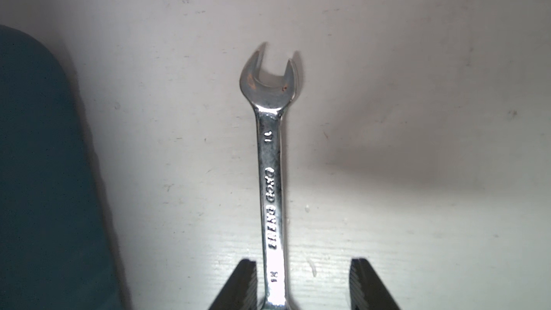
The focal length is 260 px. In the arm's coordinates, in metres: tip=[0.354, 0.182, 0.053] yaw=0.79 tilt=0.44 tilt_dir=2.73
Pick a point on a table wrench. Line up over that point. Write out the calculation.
Table wrench: at (272, 183)
Going straight down, the gripper lands at: (312, 224)
Error right in the picture: about -0.020 m
Error up in the picture: about 0.021 m
Picture right, in the arm's axes = (cos(yaw), sin(yaw)) = (cos(0.79), sin(0.79)) = (0.704, 0.710)
Picture up, in the arm's axes = (-sin(yaw), cos(yaw)) = (-0.710, 0.704)
Move = error right * picture right + error up * picture up = -0.020 * (0.704, 0.710) + 0.021 * (-0.710, 0.704) = (-0.029, 0.001) m
Target = tip + move = (0.354, 0.182) + (-0.029, 0.001) = (0.325, 0.183) m
Distance to move = sqrt((-0.029)^2 + 0.001^2) = 0.029 m
Lined up before the move (within 0.02 m)? 0.029 >= 0.02, so no
